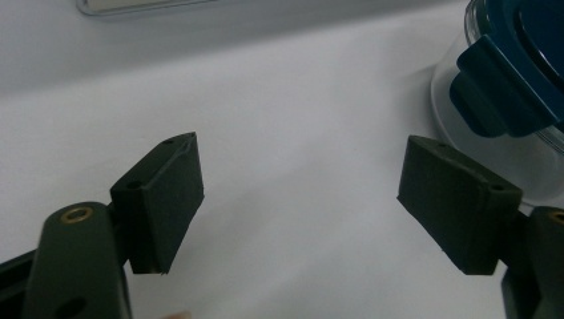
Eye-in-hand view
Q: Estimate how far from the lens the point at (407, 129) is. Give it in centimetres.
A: The camera is 19.1 cm from the point at (407, 129).
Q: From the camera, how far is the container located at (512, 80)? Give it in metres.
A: I'd say 0.125 m.
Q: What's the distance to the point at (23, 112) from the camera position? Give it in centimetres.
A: It's 13.7 cm away.
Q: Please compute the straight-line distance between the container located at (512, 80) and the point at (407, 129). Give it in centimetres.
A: Roughly 7.0 cm.
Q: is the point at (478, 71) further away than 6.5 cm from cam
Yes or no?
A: yes
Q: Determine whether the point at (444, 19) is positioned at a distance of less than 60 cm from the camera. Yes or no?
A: yes
